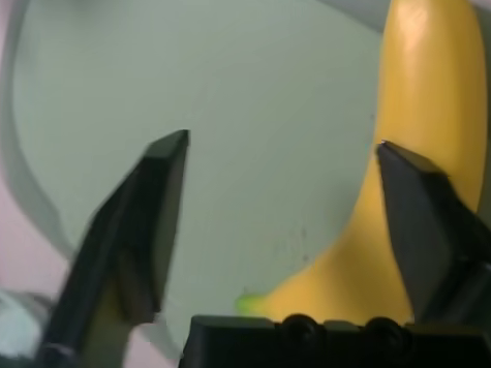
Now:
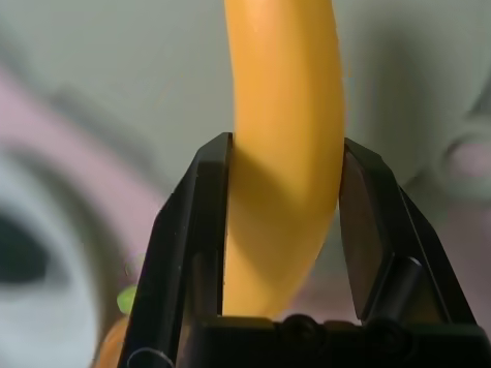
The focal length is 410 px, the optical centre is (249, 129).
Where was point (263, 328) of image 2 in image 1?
on the gripper
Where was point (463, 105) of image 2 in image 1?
hidden
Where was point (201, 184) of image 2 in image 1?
on the gripper
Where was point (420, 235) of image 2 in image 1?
on the gripper
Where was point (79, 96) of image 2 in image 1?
hidden
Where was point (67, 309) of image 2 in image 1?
out of view
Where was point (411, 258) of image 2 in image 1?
on the gripper
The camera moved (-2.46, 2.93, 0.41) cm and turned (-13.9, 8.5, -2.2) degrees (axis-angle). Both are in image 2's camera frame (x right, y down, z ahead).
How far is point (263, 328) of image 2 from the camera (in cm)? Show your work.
Same point in image 1: it moves with the camera, so can't triangulate
Depth by eye ≈ 6.1 cm
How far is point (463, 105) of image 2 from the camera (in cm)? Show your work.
Same point in image 1: hidden, so can't triangulate
Depth by eye ≈ 15.5 cm
